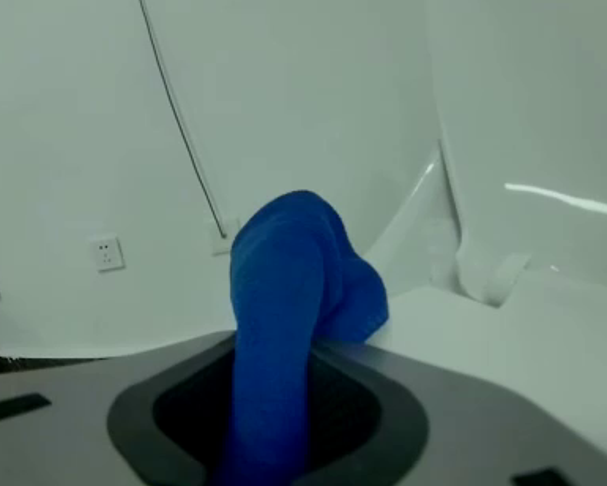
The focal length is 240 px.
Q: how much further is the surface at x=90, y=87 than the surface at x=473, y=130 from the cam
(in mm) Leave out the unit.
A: 256
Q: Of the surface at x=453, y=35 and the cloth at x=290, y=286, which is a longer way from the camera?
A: surface at x=453, y=35
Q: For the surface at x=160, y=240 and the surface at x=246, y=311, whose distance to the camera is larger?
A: surface at x=160, y=240
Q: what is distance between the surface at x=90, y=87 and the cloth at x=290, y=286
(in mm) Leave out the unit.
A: 773
